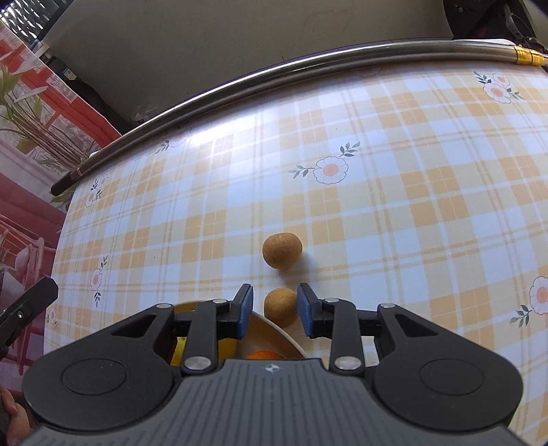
1. When the small round brown fruit located at (282,249) is moved to the orange fruit located at (263,353), is the motion up or down in the image?
down
2. Compared with 40 millimeters, is the small round brown fruit located at (282,249) wider?
no
